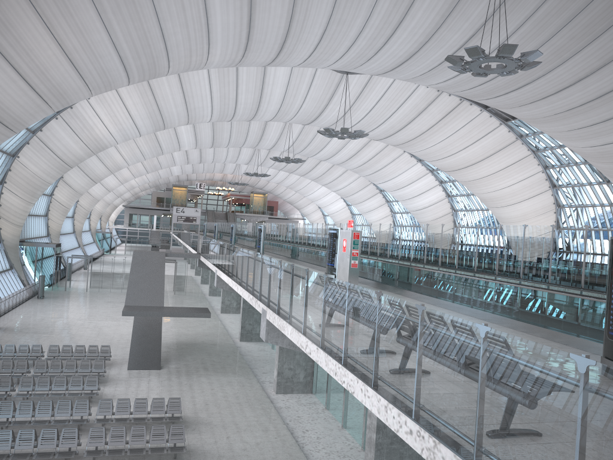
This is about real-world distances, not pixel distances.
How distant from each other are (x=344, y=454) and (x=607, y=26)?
24.8m

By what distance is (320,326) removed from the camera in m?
7.72

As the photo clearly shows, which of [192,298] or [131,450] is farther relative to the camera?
[192,298]

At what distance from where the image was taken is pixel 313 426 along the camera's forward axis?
18.5m

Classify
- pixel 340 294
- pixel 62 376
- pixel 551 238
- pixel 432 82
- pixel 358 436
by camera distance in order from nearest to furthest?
pixel 340 294 → pixel 551 238 → pixel 358 436 → pixel 62 376 → pixel 432 82

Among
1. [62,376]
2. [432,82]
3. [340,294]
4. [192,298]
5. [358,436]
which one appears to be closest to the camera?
[340,294]

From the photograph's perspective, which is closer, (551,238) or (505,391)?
(505,391)

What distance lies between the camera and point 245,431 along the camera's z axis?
56.9 feet

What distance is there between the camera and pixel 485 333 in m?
3.90

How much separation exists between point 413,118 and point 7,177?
32970 mm

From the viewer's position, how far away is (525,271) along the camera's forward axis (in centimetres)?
1281

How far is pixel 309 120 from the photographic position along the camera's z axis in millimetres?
49096

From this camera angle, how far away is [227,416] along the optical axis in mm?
18615

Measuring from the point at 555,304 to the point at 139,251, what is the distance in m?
23.1

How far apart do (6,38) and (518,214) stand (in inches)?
1845

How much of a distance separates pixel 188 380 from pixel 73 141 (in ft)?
84.8

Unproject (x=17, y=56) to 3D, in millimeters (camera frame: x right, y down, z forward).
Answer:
(-12108, -7250, 22207)

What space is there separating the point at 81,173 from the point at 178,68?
112 feet

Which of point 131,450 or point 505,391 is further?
point 131,450

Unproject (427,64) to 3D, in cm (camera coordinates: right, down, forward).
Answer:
(708, -971, 3114)

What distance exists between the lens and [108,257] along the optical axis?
50.2 m

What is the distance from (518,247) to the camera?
13136 mm

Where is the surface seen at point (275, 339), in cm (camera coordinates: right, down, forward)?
(-68, 238, 1152)
